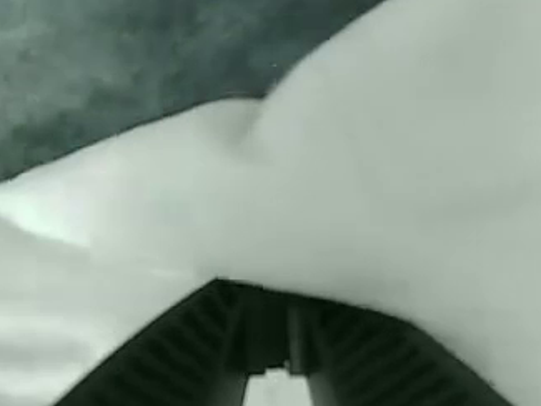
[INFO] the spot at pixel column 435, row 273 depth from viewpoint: 12.1 cm
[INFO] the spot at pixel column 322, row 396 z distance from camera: 10.7 cm
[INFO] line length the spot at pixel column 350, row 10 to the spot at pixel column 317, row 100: 1.5 cm
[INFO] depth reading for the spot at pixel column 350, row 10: 11.4 cm
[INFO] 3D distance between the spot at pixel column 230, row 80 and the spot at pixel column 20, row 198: 3.9 cm
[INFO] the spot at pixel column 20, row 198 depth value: 12.6 cm
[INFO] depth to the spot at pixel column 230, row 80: 12.0 cm
